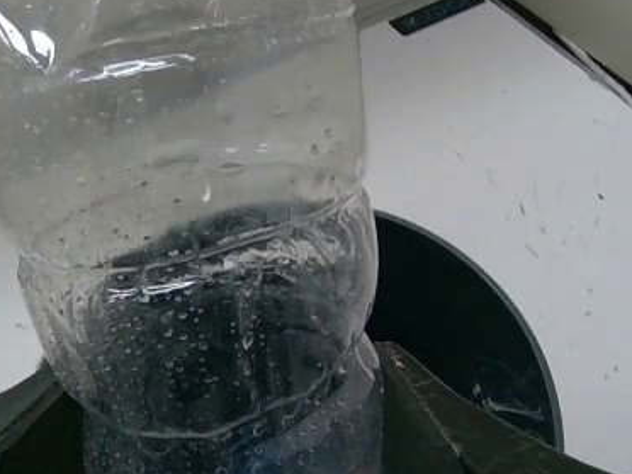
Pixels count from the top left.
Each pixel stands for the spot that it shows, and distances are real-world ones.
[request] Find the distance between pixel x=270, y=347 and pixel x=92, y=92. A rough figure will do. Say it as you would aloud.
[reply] Sixty-three millimetres
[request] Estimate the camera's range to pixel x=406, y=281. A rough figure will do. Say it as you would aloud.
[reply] Two hundred eighty-eight millimetres
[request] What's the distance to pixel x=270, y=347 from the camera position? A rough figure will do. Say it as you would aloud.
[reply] One hundred seventeen millimetres
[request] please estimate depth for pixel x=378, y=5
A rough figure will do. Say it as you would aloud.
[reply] Seven hundred eighty-six millimetres
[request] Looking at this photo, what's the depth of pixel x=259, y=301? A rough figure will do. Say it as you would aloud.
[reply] One hundred eighteen millimetres
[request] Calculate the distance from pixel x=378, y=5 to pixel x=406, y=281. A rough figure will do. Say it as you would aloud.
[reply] Five hundred seventy-four millimetres
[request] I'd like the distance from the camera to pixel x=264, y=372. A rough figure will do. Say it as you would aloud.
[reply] One hundred sixteen millimetres
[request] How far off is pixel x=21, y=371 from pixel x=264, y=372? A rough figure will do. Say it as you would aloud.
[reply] Four hundred sixty-seven millimetres
